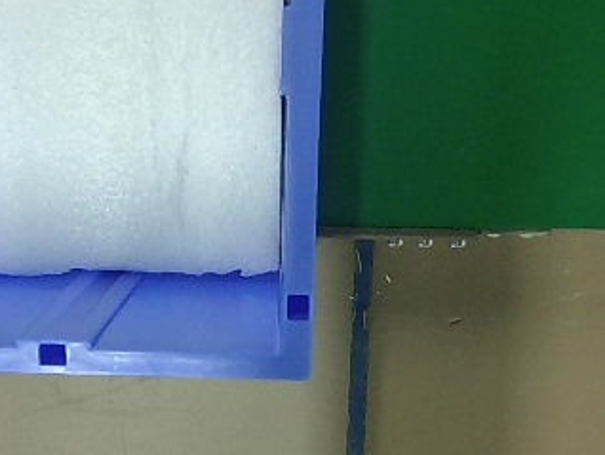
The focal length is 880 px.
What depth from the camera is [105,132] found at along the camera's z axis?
0.43 metres

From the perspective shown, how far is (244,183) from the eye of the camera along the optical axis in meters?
0.43

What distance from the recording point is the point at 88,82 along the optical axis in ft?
1.39

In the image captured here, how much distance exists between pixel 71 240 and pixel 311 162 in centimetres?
16.3

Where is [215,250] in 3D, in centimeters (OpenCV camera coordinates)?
(-4.3, 1.1, 44.0)

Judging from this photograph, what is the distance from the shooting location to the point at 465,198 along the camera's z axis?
1.309 ft

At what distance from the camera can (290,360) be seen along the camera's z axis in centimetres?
34.0

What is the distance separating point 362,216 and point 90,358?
138mm

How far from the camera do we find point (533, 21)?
0.39m

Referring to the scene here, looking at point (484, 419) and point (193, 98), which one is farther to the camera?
point (484, 419)

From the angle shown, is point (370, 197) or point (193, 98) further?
point (193, 98)

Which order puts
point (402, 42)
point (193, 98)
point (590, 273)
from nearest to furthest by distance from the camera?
point (402, 42) < point (193, 98) < point (590, 273)

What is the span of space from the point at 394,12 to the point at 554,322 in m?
0.20

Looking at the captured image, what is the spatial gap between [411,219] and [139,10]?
0.528 feet

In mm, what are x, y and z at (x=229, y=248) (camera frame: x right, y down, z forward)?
(-37, 11, 440)

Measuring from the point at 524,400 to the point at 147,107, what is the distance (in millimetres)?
258

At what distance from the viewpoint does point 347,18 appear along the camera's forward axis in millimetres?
386

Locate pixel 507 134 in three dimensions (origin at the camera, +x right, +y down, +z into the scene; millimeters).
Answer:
(89, -40, 396)

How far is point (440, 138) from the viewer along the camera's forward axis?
1.297ft

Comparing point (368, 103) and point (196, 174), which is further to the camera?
point (196, 174)

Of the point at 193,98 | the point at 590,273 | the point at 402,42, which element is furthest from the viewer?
the point at 590,273

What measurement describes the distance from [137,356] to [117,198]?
0.394 ft

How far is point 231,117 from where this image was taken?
0.43 metres
